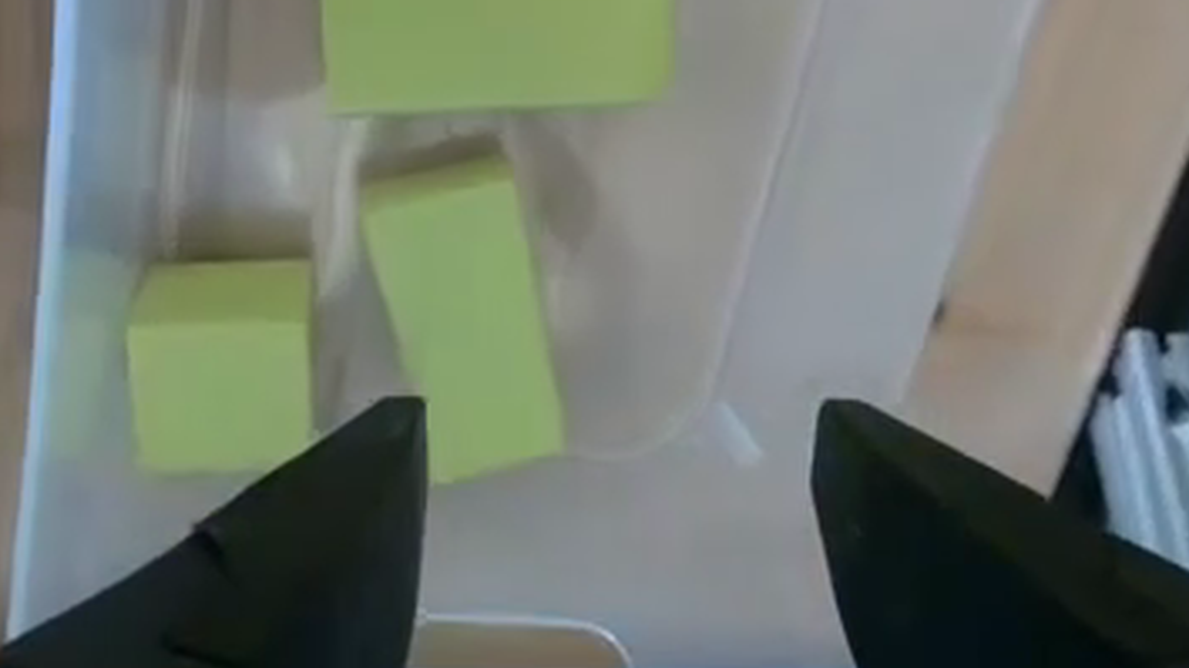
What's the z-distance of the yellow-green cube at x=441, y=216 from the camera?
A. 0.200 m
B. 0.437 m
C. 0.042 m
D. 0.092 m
A
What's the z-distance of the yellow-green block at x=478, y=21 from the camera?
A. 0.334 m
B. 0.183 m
B
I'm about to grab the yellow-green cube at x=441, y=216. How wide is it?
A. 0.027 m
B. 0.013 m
A
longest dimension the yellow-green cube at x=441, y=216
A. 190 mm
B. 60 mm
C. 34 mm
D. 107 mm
B
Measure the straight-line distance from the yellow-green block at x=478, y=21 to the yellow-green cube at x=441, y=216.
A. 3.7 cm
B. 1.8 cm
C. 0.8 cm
A
